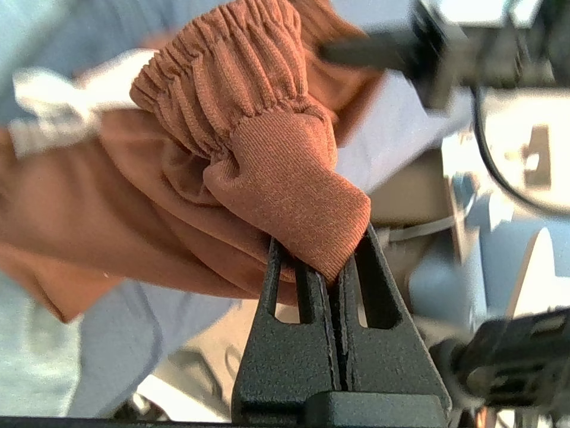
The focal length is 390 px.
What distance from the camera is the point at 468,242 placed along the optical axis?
1.285 m

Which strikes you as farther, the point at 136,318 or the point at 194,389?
the point at 194,389

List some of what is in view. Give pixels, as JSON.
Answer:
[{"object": "pinched cloth", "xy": [286, 196]}]

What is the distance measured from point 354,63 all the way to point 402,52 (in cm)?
3.7

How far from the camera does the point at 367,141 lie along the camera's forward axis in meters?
0.677

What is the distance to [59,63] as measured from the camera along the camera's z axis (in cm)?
30.9

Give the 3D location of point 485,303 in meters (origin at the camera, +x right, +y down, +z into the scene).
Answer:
(0.805, 0.360, 1.529)

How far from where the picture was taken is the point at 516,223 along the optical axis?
138.7 centimetres

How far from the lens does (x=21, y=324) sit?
0.274 metres

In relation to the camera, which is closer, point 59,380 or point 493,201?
point 59,380

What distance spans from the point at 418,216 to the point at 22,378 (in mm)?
1249

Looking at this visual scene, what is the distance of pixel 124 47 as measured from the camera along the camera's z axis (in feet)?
1.137

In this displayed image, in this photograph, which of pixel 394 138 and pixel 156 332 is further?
pixel 394 138

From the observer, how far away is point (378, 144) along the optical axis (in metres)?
0.705

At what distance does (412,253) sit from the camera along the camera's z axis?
1409 mm

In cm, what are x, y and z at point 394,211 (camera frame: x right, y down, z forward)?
(39.8, -0.8, 140.1)

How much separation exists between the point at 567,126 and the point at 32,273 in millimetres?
1467

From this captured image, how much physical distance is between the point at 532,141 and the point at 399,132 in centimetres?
77.9
